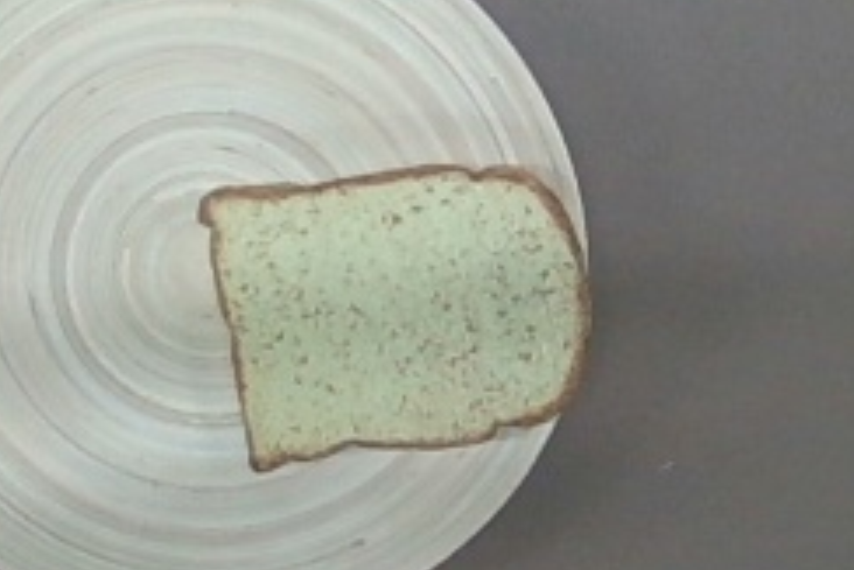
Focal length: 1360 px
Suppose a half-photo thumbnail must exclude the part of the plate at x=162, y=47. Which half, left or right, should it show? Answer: Right
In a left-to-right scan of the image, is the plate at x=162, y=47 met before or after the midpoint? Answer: Before
